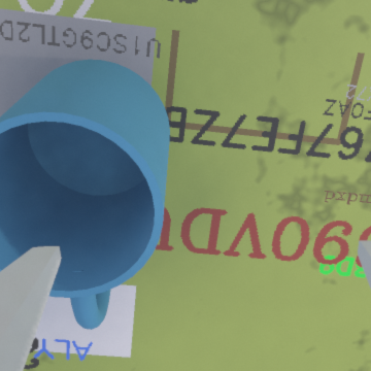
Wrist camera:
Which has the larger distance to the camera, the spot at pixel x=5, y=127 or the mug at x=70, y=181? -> The mug at x=70, y=181
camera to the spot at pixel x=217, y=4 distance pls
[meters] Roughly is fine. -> 0.23 metres
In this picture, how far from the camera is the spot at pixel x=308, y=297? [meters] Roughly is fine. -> 0.30 metres
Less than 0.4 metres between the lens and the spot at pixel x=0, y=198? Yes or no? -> Yes
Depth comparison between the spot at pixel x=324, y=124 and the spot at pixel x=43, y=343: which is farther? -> The spot at pixel x=43, y=343
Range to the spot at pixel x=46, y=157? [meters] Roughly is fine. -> 0.26 metres
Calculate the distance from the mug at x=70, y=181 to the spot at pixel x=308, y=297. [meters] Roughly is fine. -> 0.15 metres
